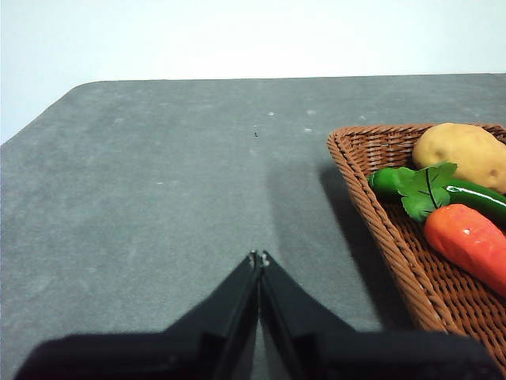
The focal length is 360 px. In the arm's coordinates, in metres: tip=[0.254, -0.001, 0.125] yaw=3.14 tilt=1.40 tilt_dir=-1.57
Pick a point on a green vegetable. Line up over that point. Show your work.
Green vegetable: pixel (473, 197)
Where the gripper would land: below the image
Gap right in the image ≈ 0.187 m
Gap up in the image ≈ 0.166 m
Image right, in the arm's axes = (cos(yaw), sin(yaw)) = (cos(3.14), sin(3.14)) = (-1.000, 0.002)
Image up, in the arm's axes = (-sin(yaw), cos(yaw)) = (-0.002, -1.000)
Move = gap right · image right + gap up · image up = 0.187 · (-1.000, 0.002) + 0.166 · (-0.002, -1.000) = (-0.187, -0.166) m
Target = tip + move = (0.254, -0.001) + (-0.187, -0.166) = (0.067, -0.167) m
Distance to move = √((-0.187)² + (-0.166)²) = 0.250 m
Lined up already (within 0.02 m)? 0.250 ≥ 0.02, so no
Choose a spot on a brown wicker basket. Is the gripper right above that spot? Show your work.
Brown wicker basket: pixel (379, 214)
Where the gripper would land: below the image
Gap right in the image ≈ 0.084 m
Gap up in the image ≈ 0.106 m
Image right, in the arm's axes = (cos(yaw), sin(yaw)) = (cos(3.14), sin(3.14)) = (-1.000, 0.002)
Image up, in the arm's axes = (-sin(yaw), cos(yaw)) = (-0.002, -1.000)
Move = gap right · image right + gap up · image up = 0.084 · (-1.000, 0.002) + 0.106 · (-0.002, -1.000) = (-0.084, -0.106) m
Target = tip + move = (0.254, -0.001) + (-0.084, -0.106) = (0.170, -0.107) m
Distance to move = √((-0.084)² + (-0.106)²) = 0.135 m
Lined up (within 0.02 m)? 0.135 ≥ 0.02, so no
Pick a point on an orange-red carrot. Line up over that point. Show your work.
Orange-red carrot: pixel (469, 243)
Where the gripper would land: below the image
Gap right in the image ≈ 0.149 m
Gap up in the image ≈ 0.099 m
Image right, in the arm's axes = (cos(yaw), sin(yaw)) = (cos(3.14), sin(3.14)) = (-1.000, 0.002)
Image up, in the arm's axes = (-sin(yaw), cos(yaw)) = (-0.002, -1.000)
Move = gap right · image right + gap up · image up = 0.149 · (-1.000, 0.002) + 0.099 · (-0.002, -1.000) = (-0.149, -0.099) m
Target = tip + move = (0.254, -0.001) + (-0.149, -0.099) = (0.105, -0.100) m
Distance to move = √((-0.149)² + (-0.099)²) = 0.179 m
Lined up already (within 0.02 m)? 0.179 ≥ 0.02, so no
